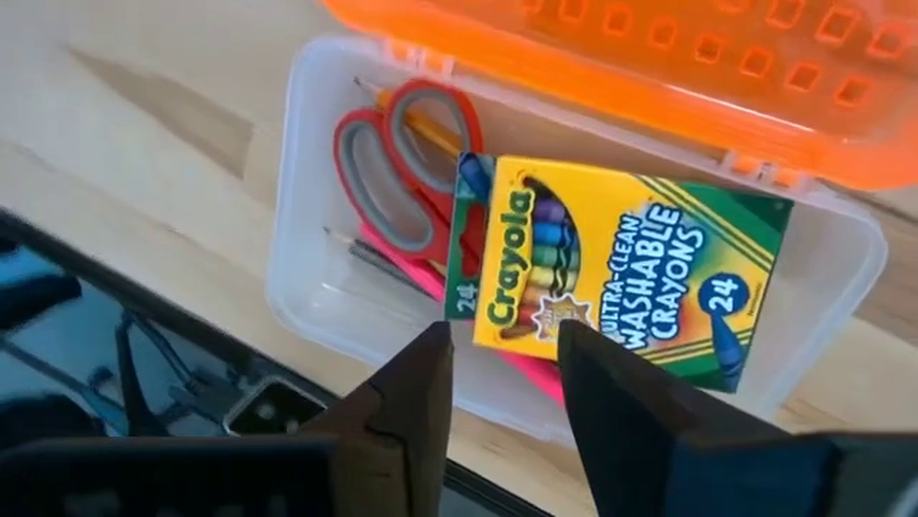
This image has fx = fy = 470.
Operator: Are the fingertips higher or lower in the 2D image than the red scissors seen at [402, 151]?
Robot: The fingertips are lower in the 2D image.
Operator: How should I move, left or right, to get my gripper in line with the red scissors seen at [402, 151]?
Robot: left
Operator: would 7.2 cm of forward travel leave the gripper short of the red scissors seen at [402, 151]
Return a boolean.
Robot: true
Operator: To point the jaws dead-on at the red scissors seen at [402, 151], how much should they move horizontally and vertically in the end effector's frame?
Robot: The gripper should go 4.0 cm to the left and 2.8 cm up.
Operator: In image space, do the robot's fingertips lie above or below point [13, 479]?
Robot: In the picture, the robot's fingertips are above point [13, 479].
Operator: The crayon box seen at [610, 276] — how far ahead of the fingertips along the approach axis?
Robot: It's 5.5 cm.
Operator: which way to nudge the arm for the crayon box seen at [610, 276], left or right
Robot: Right, no doubt.
